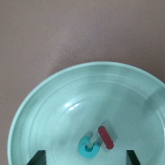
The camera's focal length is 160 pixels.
Please tell me the depth of the green plate at (46,106) as seen from the camera.
About 16.8 centimeters
What lateral offset do the fingertips have to make up to be aligned with the green plate at (46,106)?
4.3 centimeters left
The green plate at (46,106): how far above or below the gripper axis, as the wrist camera sees it?
5.0 centimeters up
